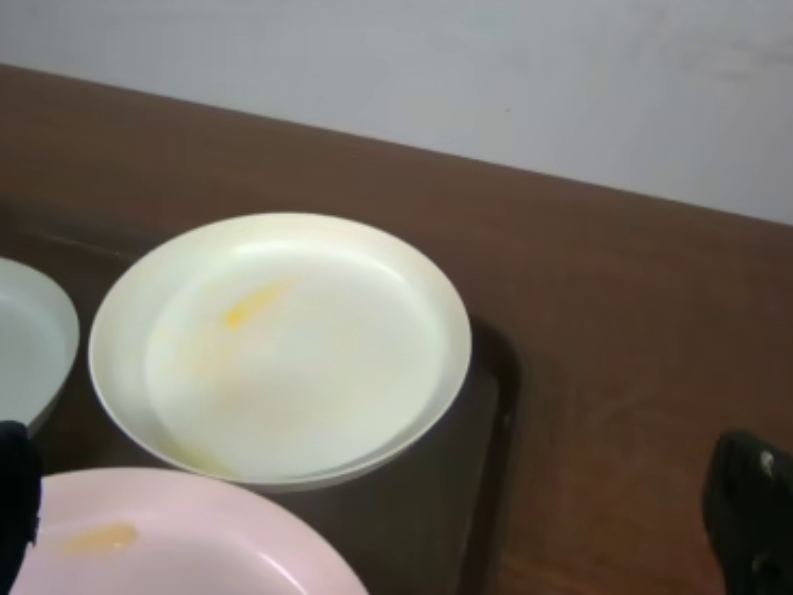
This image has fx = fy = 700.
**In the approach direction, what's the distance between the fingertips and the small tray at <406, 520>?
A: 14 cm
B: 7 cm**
A

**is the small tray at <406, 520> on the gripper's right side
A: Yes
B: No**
A

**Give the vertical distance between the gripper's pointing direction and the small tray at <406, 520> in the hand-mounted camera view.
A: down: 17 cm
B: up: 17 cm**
A

